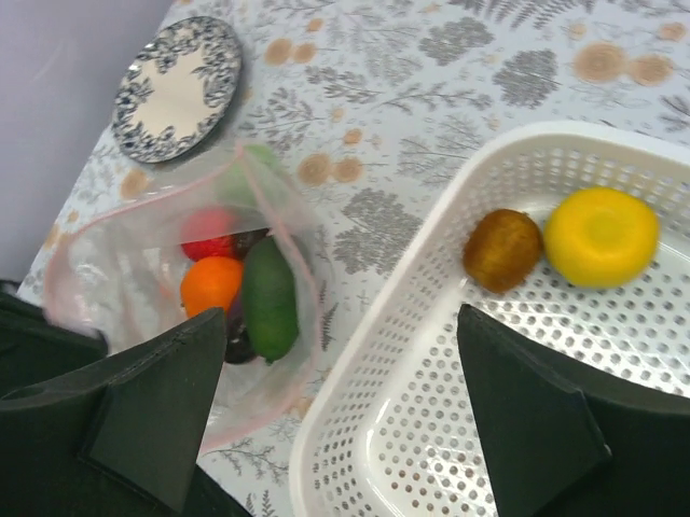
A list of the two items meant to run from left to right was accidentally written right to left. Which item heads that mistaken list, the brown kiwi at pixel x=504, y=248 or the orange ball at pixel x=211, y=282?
the brown kiwi

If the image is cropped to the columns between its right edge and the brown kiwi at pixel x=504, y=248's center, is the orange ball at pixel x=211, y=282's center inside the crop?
no

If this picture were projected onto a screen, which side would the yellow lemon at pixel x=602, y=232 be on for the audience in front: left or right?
right

